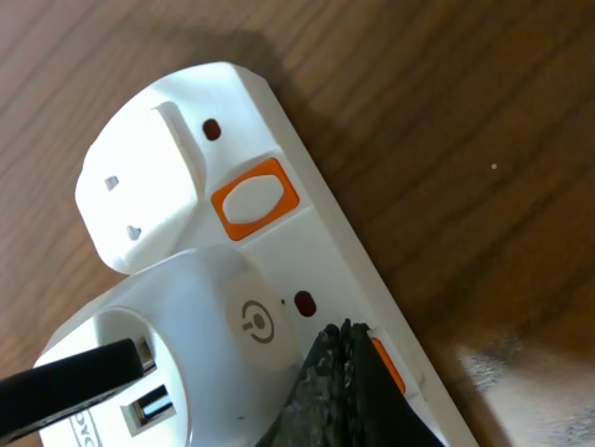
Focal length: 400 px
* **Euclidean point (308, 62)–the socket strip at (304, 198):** 0.050 m
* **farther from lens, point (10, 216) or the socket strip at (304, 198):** point (10, 216)
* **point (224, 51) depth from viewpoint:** 0.143 m
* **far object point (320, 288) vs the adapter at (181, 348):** point (320, 288)
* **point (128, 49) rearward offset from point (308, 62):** 0.039 m
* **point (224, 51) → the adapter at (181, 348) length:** 0.106 m
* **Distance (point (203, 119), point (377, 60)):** 0.053 m
